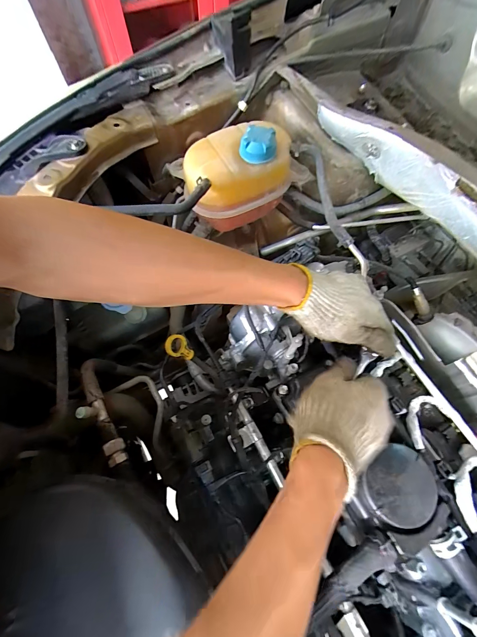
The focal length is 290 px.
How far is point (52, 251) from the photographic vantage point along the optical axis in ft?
0.69

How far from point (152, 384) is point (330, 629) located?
0.38 meters

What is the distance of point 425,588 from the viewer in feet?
1.05

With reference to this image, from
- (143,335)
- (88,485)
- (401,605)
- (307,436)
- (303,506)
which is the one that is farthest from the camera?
(143,335)

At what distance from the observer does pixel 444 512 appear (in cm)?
30.9

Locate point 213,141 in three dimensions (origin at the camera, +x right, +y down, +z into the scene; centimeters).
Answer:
(-3.4, -24.6, 41.0)

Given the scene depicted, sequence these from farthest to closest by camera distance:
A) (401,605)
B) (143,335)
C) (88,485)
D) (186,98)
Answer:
(143,335) → (186,98) → (401,605) → (88,485)

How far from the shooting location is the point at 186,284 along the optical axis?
0.855ft

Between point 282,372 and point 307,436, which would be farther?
point 282,372

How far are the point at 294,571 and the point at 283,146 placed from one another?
0.46 metres

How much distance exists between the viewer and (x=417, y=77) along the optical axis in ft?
1.85

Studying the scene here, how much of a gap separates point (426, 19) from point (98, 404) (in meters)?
0.83

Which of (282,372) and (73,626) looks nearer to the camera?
(73,626)

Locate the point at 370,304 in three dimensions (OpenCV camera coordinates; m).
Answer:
(0.144, -0.016, 0.321)

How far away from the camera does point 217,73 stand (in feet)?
1.45

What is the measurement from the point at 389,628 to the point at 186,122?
73.9 cm

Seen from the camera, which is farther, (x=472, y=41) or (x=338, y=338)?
(x=472, y=41)

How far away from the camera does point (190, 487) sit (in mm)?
436

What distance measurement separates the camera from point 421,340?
0.43 m

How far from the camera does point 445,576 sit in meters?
0.32

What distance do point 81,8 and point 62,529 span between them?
1.84 metres

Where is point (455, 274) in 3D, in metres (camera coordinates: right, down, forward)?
(0.404, -0.081, 0.545)

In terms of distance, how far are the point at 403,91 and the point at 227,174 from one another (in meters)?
0.42
